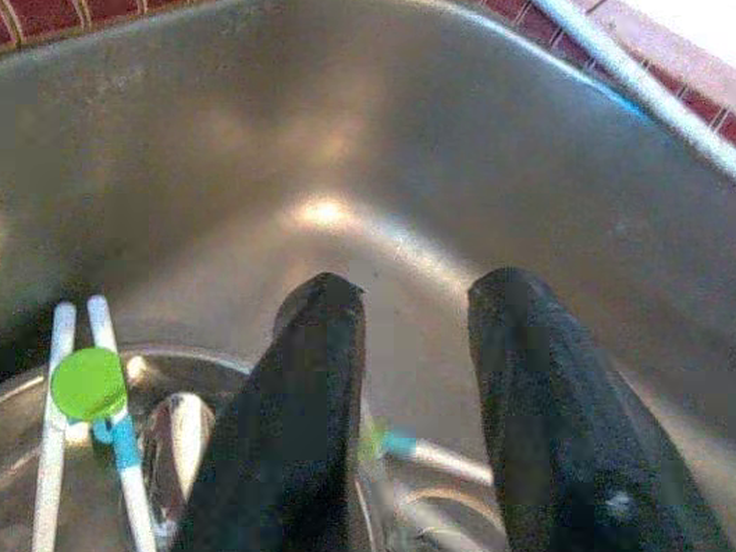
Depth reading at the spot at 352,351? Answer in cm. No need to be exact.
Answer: From where the picture was taken, the spot at 352,351 is about 8 centimeters away.
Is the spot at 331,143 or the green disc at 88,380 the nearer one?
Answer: Comparing the spot at 331,143 and the green disc at 88,380, the smaller distance from the camera belongs to the green disc at 88,380.
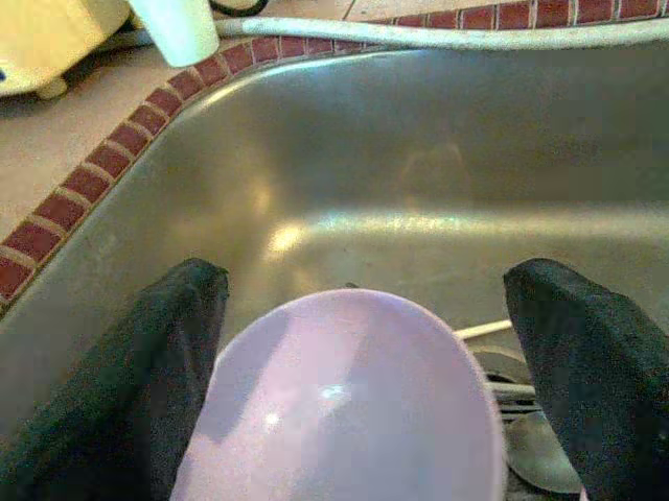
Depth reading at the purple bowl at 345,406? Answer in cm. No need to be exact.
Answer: From where the picture was taken, the purple bowl at 345,406 is about 21 centimeters away.
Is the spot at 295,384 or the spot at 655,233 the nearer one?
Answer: Comparing the spot at 295,384 and the spot at 655,233, the smaller distance from the camera belongs to the spot at 295,384.
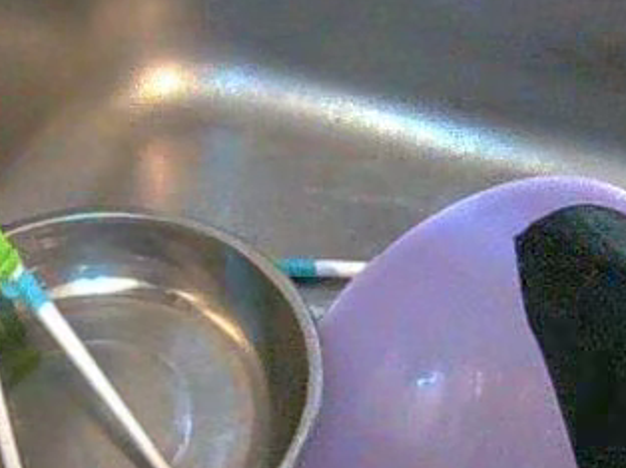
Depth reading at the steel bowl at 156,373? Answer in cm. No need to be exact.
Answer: From where the picture was taken, the steel bowl at 156,373 is about 28 centimeters away.
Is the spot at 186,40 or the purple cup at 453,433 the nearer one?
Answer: Comparing the spot at 186,40 and the purple cup at 453,433, the smaller distance from the camera belongs to the purple cup at 453,433.
